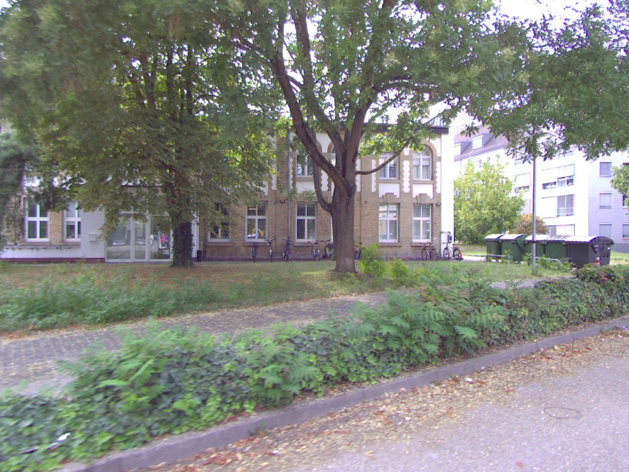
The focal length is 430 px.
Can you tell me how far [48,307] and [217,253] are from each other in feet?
56.5

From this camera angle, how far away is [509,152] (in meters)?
11.6

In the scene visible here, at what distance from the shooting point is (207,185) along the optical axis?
12185 mm

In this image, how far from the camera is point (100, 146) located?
10.2 meters

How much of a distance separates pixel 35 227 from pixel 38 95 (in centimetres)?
2157

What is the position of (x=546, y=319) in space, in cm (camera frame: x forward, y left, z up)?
(611, -322, -112)

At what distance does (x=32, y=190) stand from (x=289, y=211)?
1270cm

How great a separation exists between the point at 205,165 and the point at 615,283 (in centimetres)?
975

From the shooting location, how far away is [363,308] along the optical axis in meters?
7.12

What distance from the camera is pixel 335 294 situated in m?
8.78

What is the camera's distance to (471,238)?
139 ft

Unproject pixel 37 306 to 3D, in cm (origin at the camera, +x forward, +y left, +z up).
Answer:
(667, 443, -108)

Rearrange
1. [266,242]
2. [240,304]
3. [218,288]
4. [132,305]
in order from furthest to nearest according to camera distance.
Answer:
[266,242], [218,288], [240,304], [132,305]

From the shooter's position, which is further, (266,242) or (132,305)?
(266,242)

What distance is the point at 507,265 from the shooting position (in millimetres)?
16194

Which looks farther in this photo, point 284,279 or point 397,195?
point 397,195

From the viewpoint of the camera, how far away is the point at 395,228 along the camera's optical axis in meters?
26.2

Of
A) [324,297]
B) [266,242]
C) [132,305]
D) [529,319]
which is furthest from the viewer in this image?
[266,242]

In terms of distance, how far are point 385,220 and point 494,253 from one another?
6474mm

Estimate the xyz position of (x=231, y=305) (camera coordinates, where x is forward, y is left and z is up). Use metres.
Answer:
(7.58, 1.48, -1.18)

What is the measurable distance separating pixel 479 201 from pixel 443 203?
16.8 meters

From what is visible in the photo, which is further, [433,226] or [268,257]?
[433,226]

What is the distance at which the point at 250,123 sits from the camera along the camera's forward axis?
5.13 meters
